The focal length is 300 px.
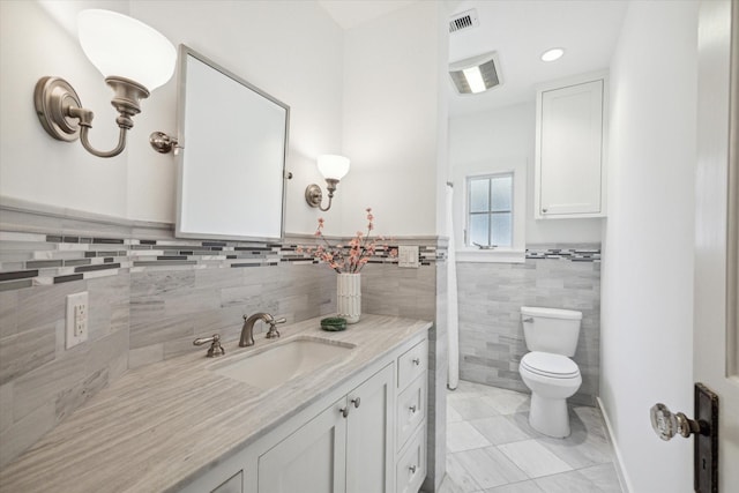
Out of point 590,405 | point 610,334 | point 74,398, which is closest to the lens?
point 74,398

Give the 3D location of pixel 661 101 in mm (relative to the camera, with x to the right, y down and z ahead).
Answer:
(1083, -540, 1107)

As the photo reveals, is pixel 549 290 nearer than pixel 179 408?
No

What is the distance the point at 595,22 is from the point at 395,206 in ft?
5.38

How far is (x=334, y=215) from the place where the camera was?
1881 mm

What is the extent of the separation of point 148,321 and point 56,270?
0.37 m

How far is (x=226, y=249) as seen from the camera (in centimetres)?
121

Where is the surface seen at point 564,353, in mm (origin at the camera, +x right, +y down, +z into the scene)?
(1522, 840, 2332)

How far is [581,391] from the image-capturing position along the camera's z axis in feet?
7.93

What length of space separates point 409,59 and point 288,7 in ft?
2.27

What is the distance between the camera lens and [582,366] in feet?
7.93

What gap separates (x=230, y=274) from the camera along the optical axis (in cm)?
123

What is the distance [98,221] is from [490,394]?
9.39 feet

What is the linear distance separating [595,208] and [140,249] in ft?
8.86

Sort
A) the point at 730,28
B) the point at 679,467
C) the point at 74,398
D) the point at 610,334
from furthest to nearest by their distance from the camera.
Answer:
the point at 610,334, the point at 679,467, the point at 74,398, the point at 730,28

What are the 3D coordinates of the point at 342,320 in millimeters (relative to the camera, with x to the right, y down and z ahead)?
(-131, 356, 1436)

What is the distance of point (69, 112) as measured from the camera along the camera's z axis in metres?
0.66

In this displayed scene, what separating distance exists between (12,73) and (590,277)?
3111mm

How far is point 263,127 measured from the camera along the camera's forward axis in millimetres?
1347

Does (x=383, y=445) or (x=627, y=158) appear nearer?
(x=383, y=445)

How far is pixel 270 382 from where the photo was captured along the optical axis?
46.6 inches

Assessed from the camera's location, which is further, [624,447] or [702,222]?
[624,447]

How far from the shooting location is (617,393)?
5.81ft
